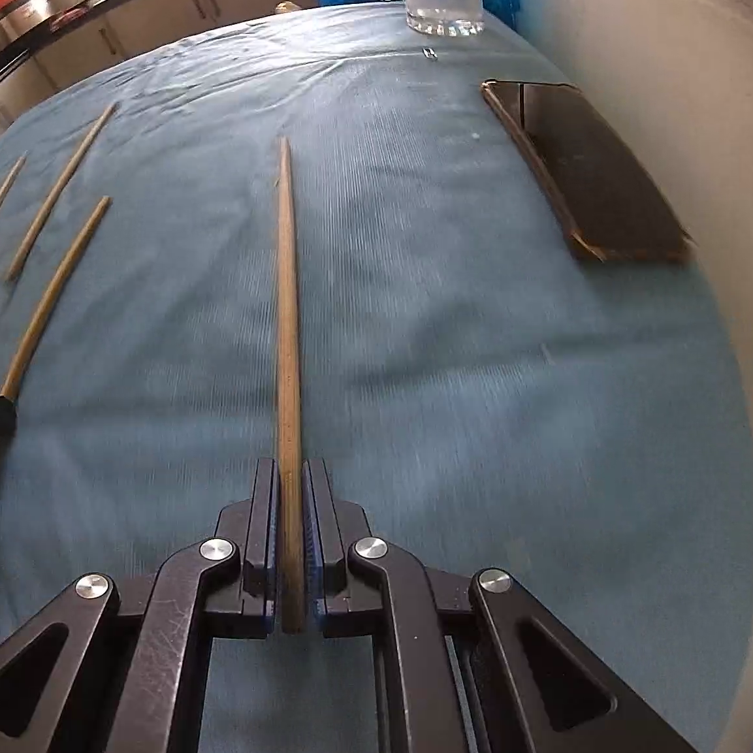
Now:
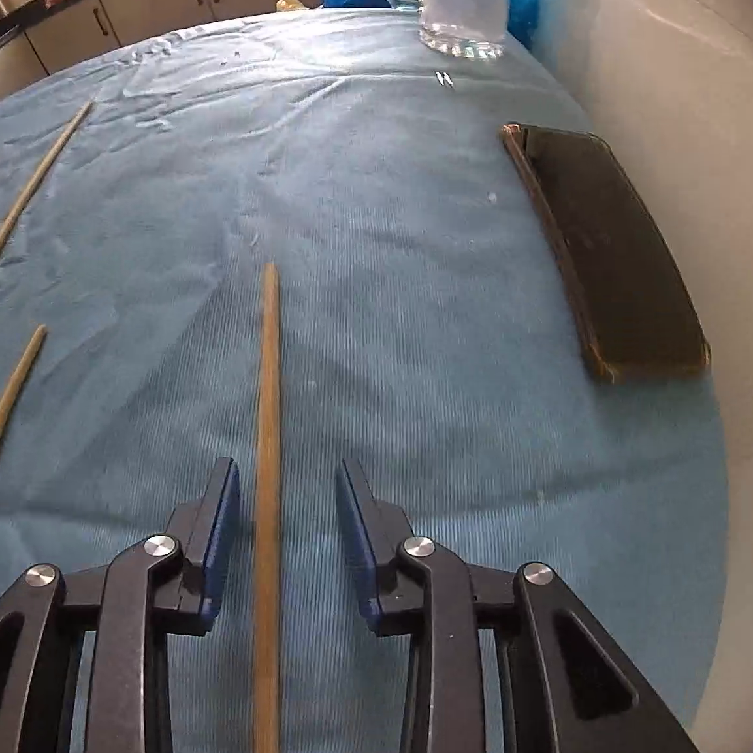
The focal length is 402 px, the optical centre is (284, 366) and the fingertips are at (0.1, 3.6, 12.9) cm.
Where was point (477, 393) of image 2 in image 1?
[477, 274]
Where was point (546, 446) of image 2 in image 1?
[546, 312]
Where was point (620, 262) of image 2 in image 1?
[594, 174]
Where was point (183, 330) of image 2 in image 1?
[218, 252]
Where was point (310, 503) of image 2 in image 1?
[335, 363]
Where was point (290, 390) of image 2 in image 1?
[311, 280]
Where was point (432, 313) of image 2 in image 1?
[431, 220]
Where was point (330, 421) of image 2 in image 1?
[348, 299]
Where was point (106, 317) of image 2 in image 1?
[146, 254]
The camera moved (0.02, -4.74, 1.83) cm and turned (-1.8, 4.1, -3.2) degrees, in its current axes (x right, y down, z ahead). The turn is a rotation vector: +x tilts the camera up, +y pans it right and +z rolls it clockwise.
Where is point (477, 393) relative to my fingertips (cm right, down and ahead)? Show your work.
Same point in image 1: (477, 274)
Lens distortion: too large to triangulate
Estimated depth ≈ 13.2 cm
Right of the camera ≈ 6.9 cm
Down from the camera ≈ 1.0 cm
Offset = (right, down, depth) - fingertips = (6.9, 1.0, 13.2) - (0.1, 3.6, 12.9) = (6.8, -2.6, 0.3) cm
Would closing now pinch that exact spot? no
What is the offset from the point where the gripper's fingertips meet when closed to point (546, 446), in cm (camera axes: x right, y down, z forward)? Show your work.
Same point in image 1: (546, 312)
Lens distortion: too large to triangulate
Estimated depth ≈ 11.9 cm
Right of the camera ≈ 9.4 cm
Down from the camera ≈ 2.9 cm
Offset = (right, down, depth) - fingertips = (9.4, 2.9, 11.9) - (0.1, 3.6, 12.9) = (9.3, -0.7, -1.0) cm
Would closing now pinch that exact spot? no
